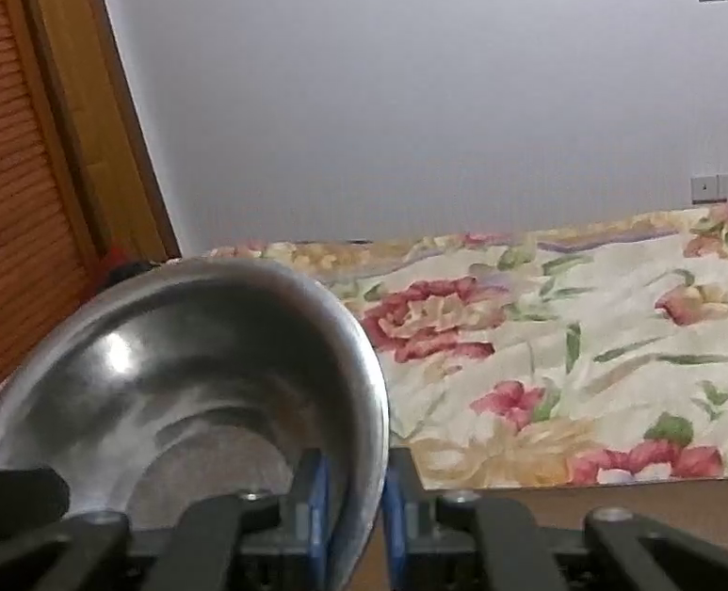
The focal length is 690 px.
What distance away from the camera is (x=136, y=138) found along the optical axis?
230.6cm

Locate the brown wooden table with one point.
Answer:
[682, 521]

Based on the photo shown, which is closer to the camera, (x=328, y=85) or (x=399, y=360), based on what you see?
(x=399, y=360)

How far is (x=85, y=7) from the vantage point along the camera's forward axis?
81.47 inches

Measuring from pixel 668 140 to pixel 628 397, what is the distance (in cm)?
129.2

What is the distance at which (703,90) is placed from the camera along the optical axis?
5.750 feet

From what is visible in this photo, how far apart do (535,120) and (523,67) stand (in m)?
0.162

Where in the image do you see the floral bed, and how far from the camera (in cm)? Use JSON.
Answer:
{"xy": [635, 323], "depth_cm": 97.8}

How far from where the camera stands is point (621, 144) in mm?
1898

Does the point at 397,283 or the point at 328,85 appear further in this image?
the point at 328,85

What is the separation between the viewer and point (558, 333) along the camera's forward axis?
1.019 metres

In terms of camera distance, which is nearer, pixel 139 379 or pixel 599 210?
pixel 139 379

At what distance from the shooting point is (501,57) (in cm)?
190.0

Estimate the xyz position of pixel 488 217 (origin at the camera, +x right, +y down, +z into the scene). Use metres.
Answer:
(0.383, -0.240, 2.125)

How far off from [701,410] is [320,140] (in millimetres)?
1645

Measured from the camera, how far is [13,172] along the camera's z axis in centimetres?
122.4

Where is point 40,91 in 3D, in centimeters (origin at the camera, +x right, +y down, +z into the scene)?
(-65.6, -41.8, 127.1)

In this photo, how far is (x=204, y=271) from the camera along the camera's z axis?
19.7cm

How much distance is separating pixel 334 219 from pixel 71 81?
0.984 metres
